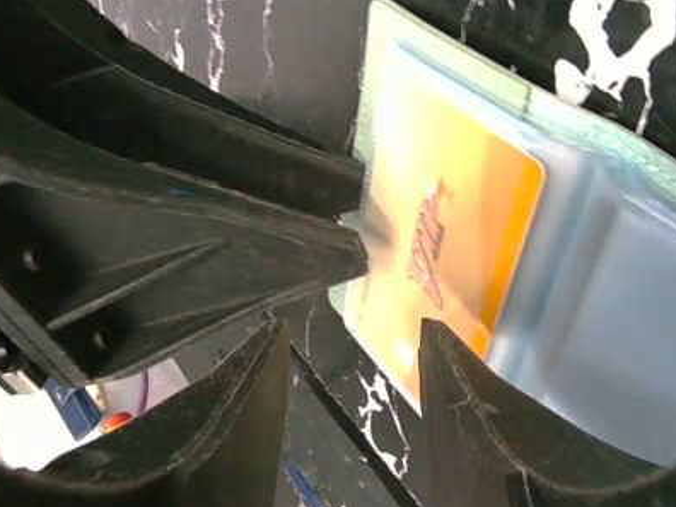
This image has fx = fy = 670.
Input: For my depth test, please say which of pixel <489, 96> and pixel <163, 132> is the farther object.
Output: Pixel <163, 132> is further away.
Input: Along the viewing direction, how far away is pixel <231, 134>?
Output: I'd estimate 18 centimetres.
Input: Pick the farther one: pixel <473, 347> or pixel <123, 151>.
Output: Looks like pixel <123, 151>.
